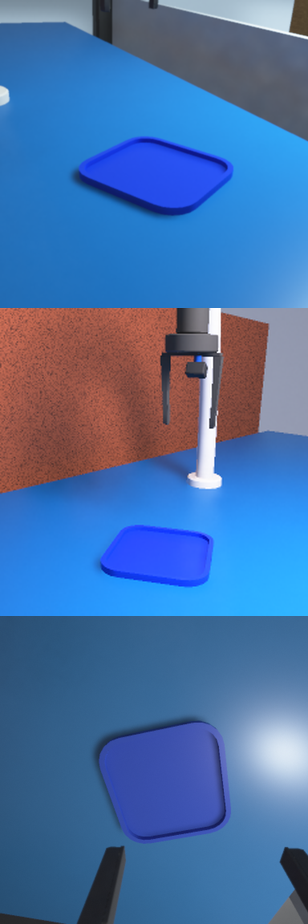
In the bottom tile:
<question>What's the z-distance of the tray at (168,781) from the camera?</question>
<answer>Looks like 31.0 cm.</answer>
<question>Tell me which of the surface at (193,688) and the surface at (43,833) sits nearer to the lens.</question>
<answer>It looks like the surface at (193,688) is nearer.</answer>
<question>Checking: how far is the surface at (149,685) from the tray at (168,781)?</question>
<answer>Straight line: 12.8 cm.</answer>
